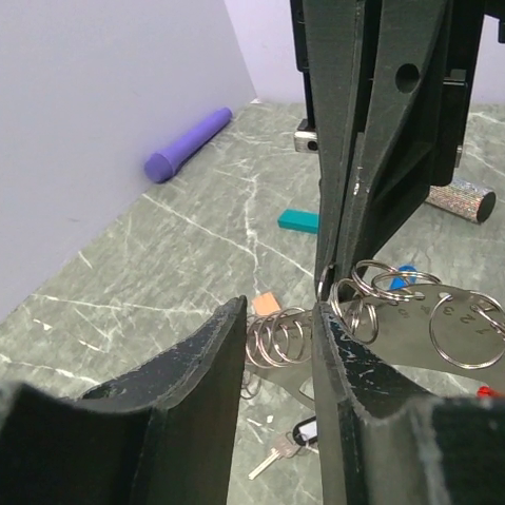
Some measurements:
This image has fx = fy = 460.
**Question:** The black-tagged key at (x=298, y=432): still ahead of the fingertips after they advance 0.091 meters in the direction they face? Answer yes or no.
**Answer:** no

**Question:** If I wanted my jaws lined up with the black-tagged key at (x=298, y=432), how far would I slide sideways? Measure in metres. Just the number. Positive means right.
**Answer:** +0.007

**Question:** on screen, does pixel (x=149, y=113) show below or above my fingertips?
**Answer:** above

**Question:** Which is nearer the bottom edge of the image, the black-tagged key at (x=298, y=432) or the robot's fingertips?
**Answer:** the black-tagged key at (x=298, y=432)

